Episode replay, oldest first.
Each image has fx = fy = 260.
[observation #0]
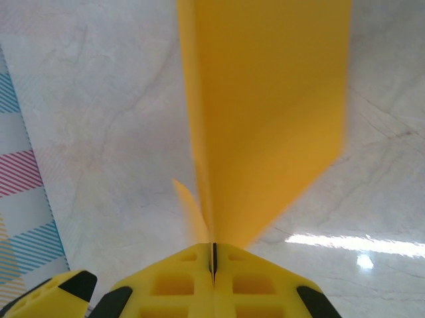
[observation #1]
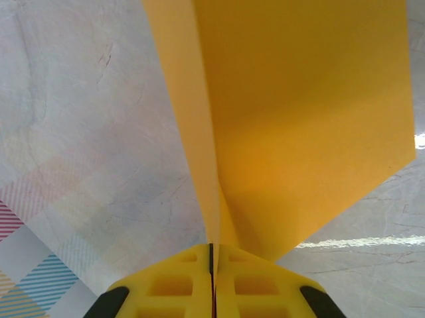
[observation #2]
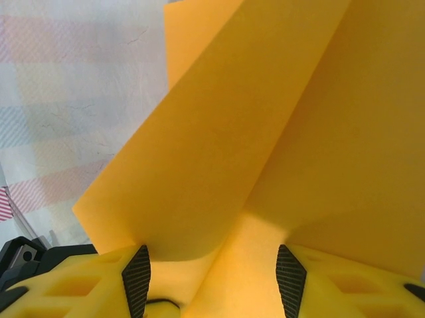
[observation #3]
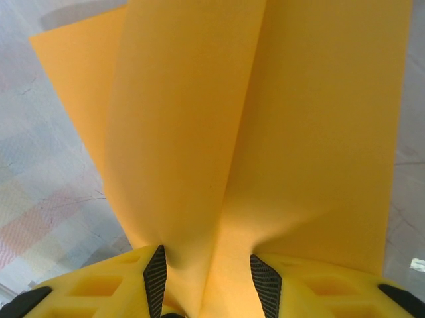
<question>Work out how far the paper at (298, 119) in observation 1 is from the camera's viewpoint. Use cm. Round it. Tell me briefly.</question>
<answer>That's 11 centimetres.</answer>
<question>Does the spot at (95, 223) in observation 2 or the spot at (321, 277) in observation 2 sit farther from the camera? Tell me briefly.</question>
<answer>The spot at (95, 223) in observation 2 is farther.</answer>
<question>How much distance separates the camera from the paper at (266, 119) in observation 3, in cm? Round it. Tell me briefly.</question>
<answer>Looks like 6 centimetres.</answer>
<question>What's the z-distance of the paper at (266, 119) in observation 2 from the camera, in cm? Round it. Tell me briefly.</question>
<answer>I'd estimate 8 centimetres.</answer>
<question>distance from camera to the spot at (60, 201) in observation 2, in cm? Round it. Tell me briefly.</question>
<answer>It's about 29 centimetres away.</answer>
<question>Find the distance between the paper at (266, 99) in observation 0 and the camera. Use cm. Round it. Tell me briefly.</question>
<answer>Its depth is about 19 centimetres.</answer>
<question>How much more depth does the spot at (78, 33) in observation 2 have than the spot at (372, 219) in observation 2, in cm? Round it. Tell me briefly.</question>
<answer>Roughly 8 centimetres.</answer>
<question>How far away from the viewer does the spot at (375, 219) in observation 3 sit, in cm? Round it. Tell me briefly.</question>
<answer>About 7 centimetres.</answer>
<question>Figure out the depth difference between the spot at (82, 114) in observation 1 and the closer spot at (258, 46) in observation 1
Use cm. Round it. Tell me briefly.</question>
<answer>Depth difference is 9 centimetres.</answer>
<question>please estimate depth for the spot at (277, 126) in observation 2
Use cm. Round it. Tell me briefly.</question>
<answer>Estimated at 8 centimetres.</answer>
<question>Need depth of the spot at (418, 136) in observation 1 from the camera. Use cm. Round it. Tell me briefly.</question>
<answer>It's 9 centimetres away.</answer>
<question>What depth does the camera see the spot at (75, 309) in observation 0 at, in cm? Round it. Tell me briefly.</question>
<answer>It's roughly 20 centimetres from the lens.</answer>
